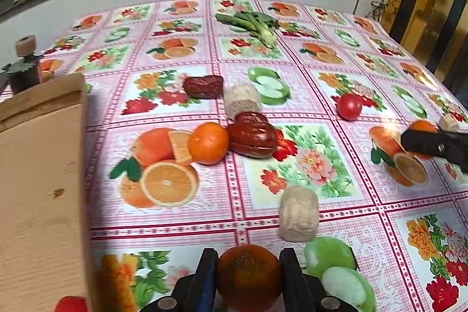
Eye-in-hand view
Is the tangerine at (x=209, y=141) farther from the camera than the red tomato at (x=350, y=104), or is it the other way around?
red tomato
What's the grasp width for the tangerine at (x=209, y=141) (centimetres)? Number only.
3.2
